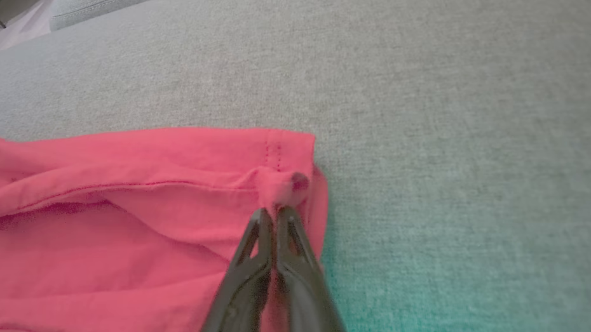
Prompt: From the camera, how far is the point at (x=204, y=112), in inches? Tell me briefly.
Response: The z-distance from the camera to the point at (x=204, y=112) is 6.7 in.

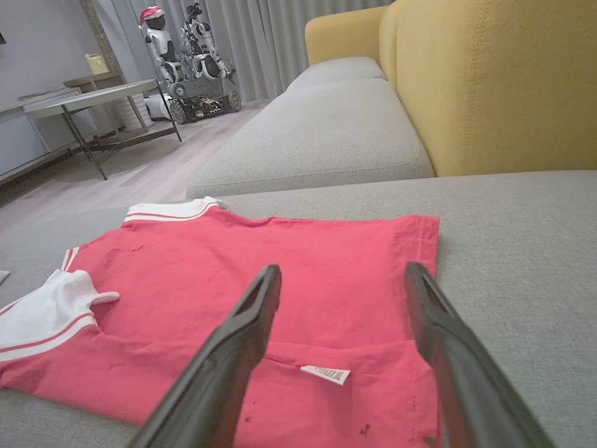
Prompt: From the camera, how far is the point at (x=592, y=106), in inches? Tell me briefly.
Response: The z-distance from the camera to the point at (x=592, y=106) is 16.8 in.

